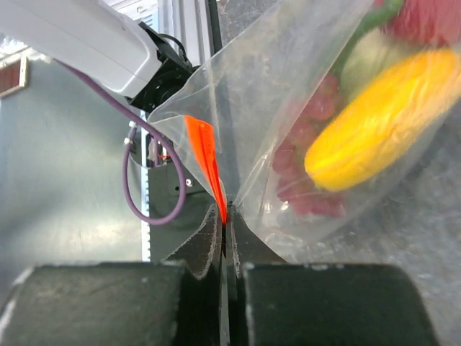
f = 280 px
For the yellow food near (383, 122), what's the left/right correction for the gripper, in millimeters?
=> That's 106 mm right.
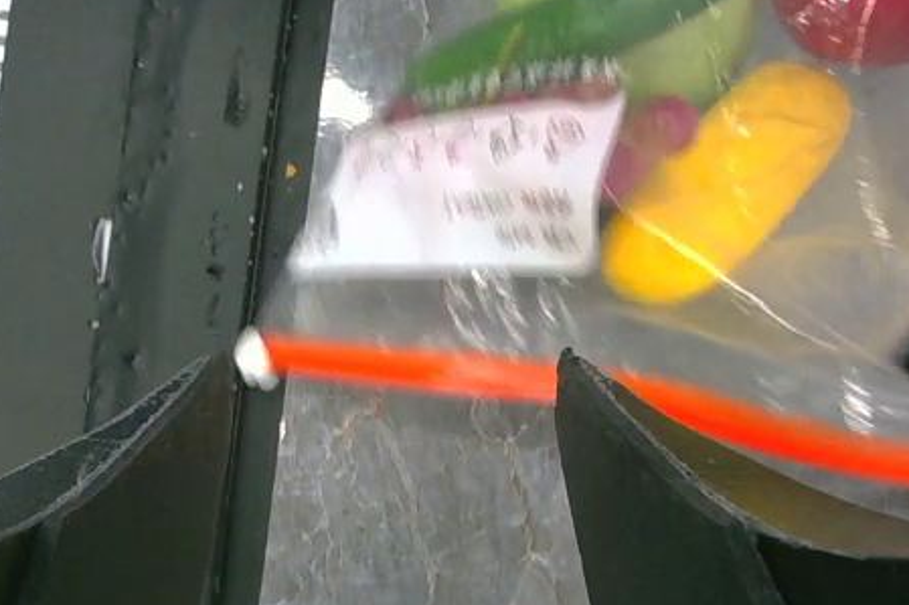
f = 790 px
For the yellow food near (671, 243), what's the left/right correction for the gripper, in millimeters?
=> That's 100 mm right.
